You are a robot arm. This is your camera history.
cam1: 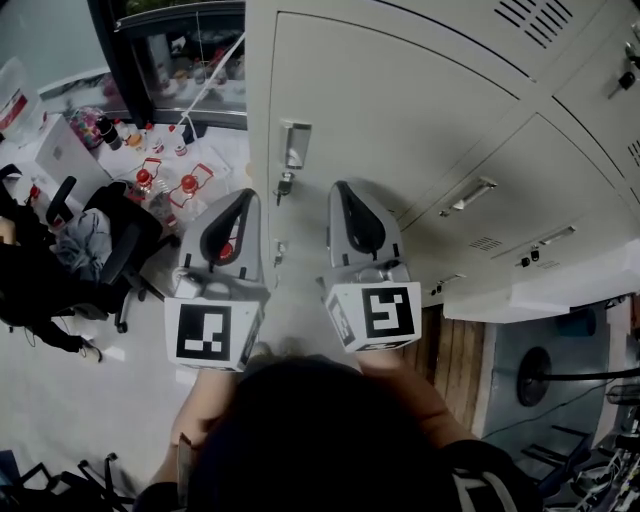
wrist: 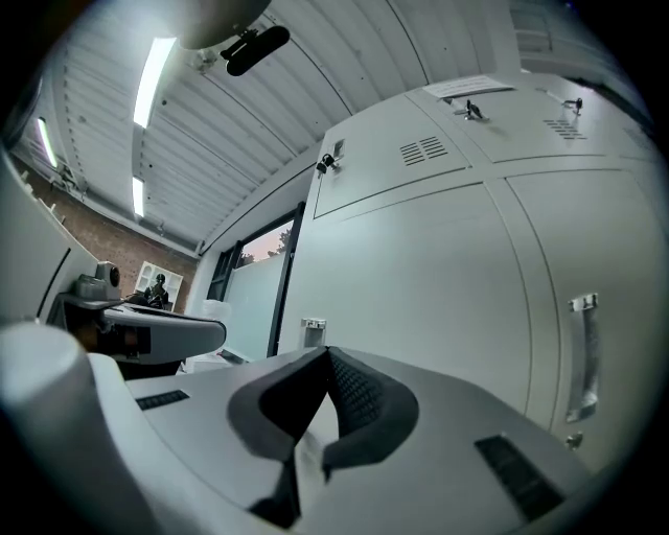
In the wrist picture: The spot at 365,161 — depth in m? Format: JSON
{"answer_m": 0.26}
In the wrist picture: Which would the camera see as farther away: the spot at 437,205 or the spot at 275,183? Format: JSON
{"answer": "spot at 275,183"}
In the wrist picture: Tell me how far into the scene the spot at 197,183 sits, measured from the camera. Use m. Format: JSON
{"answer_m": 1.72}
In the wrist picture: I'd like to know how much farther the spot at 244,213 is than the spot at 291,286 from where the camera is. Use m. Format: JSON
{"answer_m": 1.78}
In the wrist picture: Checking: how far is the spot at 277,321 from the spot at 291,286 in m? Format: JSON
{"answer_m": 1.12}
